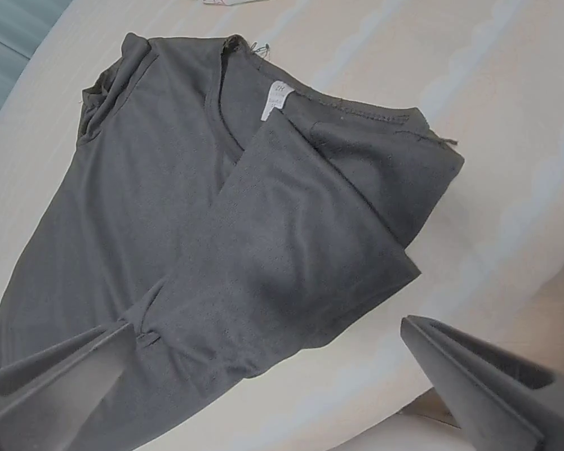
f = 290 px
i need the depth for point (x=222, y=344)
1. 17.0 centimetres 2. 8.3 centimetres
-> 1. 17.0 centimetres
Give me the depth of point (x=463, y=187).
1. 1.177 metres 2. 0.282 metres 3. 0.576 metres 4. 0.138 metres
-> 4. 0.138 metres
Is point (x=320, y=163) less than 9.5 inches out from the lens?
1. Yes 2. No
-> 1. Yes
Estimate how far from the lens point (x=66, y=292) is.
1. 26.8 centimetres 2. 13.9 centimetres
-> 1. 26.8 centimetres
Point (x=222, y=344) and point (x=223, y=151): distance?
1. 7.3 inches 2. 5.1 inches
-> 2. 5.1 inches
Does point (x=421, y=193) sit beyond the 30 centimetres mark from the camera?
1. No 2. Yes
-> 1. No
